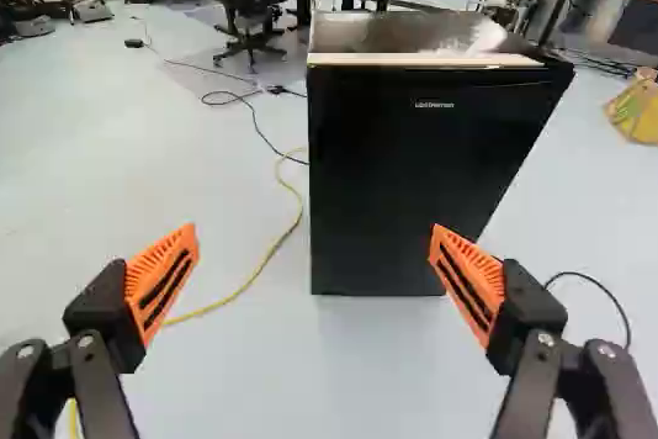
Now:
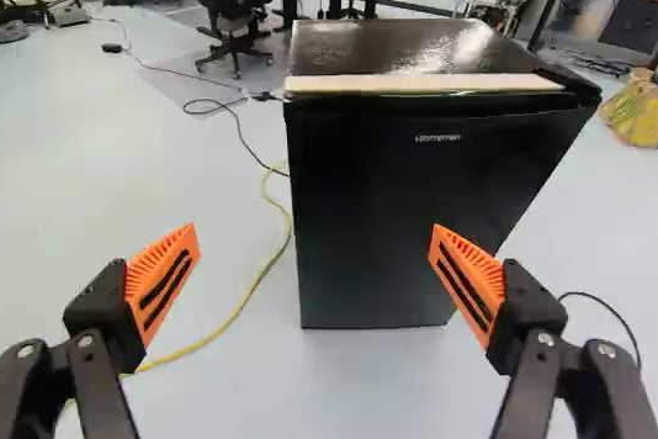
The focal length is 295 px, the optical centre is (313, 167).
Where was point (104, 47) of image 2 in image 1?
[126, 42]
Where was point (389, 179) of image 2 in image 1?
[393, 143]
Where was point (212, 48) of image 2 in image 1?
[229, 45]
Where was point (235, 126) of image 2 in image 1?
[251, 116]
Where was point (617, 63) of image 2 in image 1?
[626, 64]
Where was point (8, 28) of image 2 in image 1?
[35, 23]
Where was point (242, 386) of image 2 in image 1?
[257, 340]
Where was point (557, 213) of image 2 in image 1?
[557, 203]
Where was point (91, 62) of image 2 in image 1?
[114, 56]
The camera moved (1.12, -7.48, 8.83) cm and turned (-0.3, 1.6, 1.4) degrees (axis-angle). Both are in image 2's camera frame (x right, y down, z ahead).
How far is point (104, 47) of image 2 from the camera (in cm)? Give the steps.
Same point in image 1: (126, 42)
Lens distortion: small
Without the rotation = (126, 42) rotated by (0.3, -1.6, -1.4) degrees = (111, 43)
Shift in x = 111 - 104 = 7 px, too small to triangulate
Estimated depth ≈ 285.5 cm
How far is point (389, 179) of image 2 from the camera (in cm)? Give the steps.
Same point in image 1: (393, 143)
Lens distortion: small
Without the rotation = (393, 143) rotated by (0.3, -1.6, -1.4) degrees = (384, 140)
Shift in y = 140 - 179 = -39 px
Pixels from centre = 140 - 167 = -27 px
Depth = (focal length · move down - pixels from centre · move ahead) / shift = (295 · (-7.48) - (-27) · 8.83) / (-39) = (-2206.6 - (-238.41)) / (-39) = -1968.19 / (-39) = 50.5 cm
